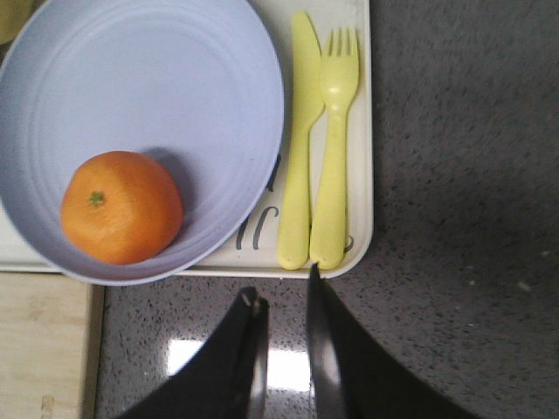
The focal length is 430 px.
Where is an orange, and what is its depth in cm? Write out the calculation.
Pixel: (120, 209)
Endpoints: (69, 181), (176, 234)
Size in pixels = sqrt((176 - 69)^2 + (234 - 181)^2) = 119 px
Actual size: about 7.1 cm
Depth = focal length * actual size / size in pixels = 430 * 7.1 / 119 = 25.7 cm
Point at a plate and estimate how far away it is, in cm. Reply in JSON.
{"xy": [171, 80], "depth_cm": 32.4}
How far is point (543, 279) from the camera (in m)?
0.253
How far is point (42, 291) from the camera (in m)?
0.314
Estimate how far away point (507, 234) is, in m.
0.261
